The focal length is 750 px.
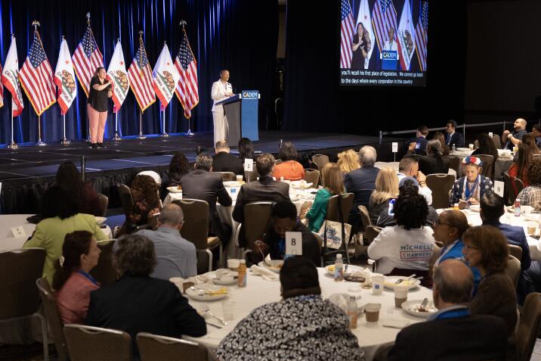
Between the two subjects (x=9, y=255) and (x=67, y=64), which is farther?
(x=67, y=64)

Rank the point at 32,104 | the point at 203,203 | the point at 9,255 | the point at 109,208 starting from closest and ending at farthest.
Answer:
1. the point at 9,255
2. the point at 203,203
3. the point at 109,208
4. the point at 32,104

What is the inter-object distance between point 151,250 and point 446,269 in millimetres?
1466

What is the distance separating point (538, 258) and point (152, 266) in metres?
3.60

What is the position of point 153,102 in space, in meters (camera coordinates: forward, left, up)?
(16.73, 2.58, 1.72)

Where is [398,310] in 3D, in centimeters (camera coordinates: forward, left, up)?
(423, -72, -73)

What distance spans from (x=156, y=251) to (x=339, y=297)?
1.36 metres

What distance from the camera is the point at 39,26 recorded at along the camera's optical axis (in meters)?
14.5

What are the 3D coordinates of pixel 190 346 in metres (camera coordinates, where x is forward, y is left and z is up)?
(3.43, 0.36, -0.75)

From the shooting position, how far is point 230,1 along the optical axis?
1849cm

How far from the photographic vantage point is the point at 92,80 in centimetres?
1407

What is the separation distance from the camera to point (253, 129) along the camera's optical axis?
14.6 metres

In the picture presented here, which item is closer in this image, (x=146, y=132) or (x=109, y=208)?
(x=109, y=208)

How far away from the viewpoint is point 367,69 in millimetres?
17890

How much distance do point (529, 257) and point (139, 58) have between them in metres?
12.3

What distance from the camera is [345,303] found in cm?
401

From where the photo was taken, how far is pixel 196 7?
57.9ft

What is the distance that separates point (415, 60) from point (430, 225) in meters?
14.2

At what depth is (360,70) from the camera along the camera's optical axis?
696 inches

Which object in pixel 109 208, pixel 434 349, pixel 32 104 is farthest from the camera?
pixel 32 104

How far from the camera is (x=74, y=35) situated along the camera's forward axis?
598 inches

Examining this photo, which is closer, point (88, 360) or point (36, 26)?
point (88, 360)

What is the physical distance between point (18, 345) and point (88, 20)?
1071 centimetres
